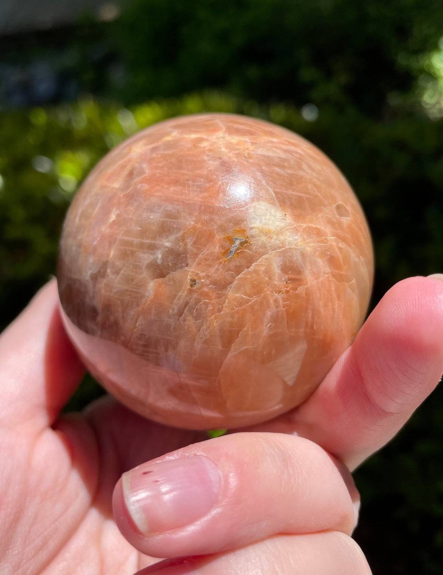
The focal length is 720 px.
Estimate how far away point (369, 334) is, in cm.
12.6
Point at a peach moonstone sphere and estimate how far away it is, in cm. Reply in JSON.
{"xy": [214, 270], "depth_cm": 12.0}
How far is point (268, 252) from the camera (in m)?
0.121
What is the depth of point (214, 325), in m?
0.120
